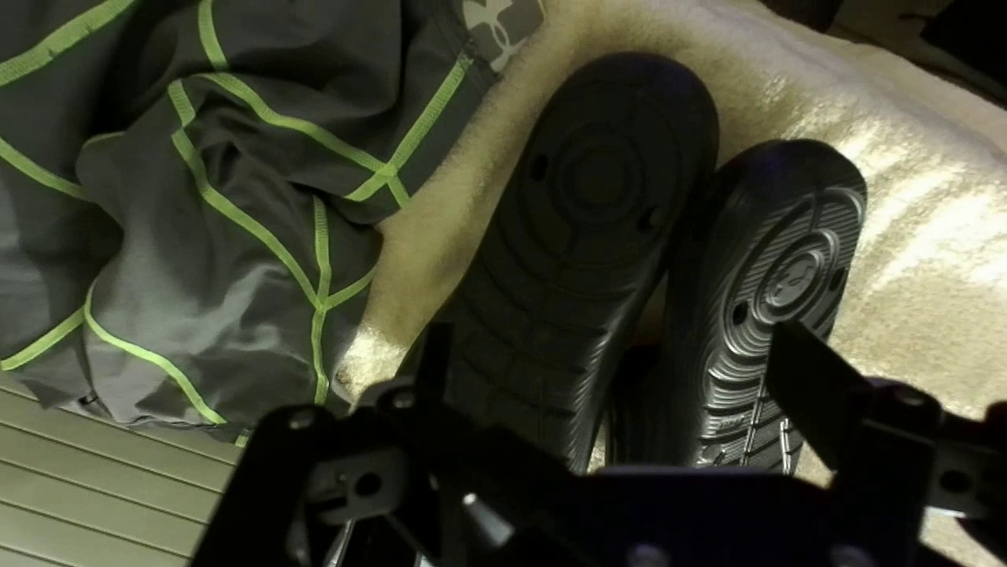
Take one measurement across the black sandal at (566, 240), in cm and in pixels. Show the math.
Actual size: about 7.8 cm
Edges: (496, 209), (657, 280)
Size in pixels = sqrt((657 - 496)^2 + (280 - 209)^2) = 176 px
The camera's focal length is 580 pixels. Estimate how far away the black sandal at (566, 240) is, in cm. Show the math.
Distance = focal length * actual size / size in pixels = 580 * 7.8 / 176 = 25.7 cm
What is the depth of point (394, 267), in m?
0.326
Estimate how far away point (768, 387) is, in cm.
16.3
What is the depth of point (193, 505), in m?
1.160
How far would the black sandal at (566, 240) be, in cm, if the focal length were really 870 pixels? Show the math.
Distance = focal length * actual size / size in pixels = 870 * 7.8 / 176 = 38.6 cm
